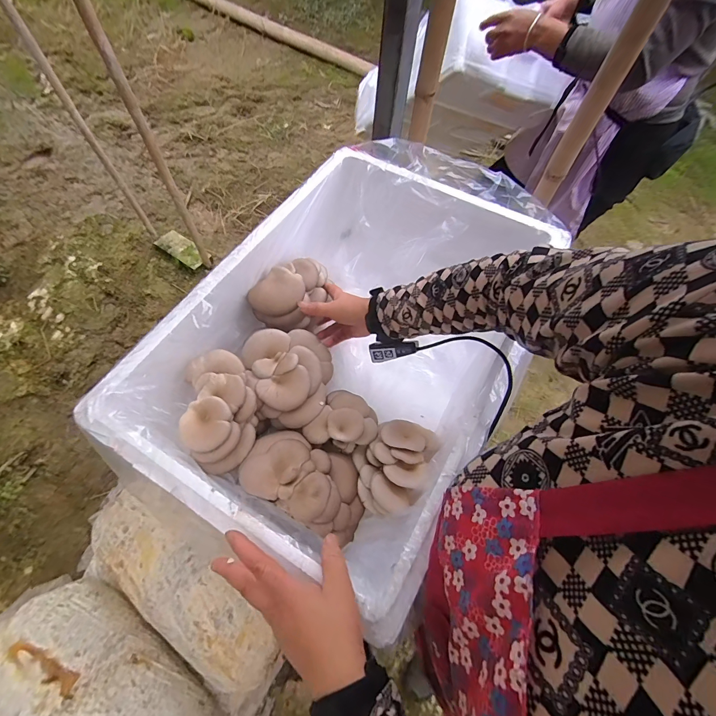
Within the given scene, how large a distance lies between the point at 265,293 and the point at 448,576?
432mm

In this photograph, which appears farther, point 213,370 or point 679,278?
point 213,370

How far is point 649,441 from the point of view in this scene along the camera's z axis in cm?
17.5

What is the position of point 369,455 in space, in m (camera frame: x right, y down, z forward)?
(0.015, 0.133, 0.476)

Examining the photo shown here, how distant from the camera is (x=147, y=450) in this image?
374 millimetres

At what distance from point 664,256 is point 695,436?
0.392ft

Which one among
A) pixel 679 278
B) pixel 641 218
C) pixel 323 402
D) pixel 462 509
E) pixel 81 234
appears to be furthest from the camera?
pixel 641 218

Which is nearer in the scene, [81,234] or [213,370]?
[213,370]

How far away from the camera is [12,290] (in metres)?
1.578

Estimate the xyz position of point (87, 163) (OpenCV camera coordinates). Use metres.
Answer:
(-1.561, -1.122, 2.019)

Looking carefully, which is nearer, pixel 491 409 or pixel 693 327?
pixel 693 327

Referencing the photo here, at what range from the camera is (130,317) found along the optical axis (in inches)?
60.98

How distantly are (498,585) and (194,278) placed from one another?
1730 millimetres

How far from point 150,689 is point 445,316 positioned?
0.581m

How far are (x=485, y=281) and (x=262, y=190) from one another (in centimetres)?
190.8

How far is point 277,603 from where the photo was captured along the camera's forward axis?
0.295 metres

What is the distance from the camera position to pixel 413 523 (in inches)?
13.87

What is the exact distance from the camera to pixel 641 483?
17.5cm

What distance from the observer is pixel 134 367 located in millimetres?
416

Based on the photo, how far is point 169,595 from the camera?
44.2 cm

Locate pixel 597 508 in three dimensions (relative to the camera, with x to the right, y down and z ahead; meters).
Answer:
(0.126, 0.079, 0.184)

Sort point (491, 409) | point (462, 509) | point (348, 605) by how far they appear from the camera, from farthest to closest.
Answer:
point (491, 409) → point (348, 605) → point (462, 509)

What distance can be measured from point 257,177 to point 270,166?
125 millimetres
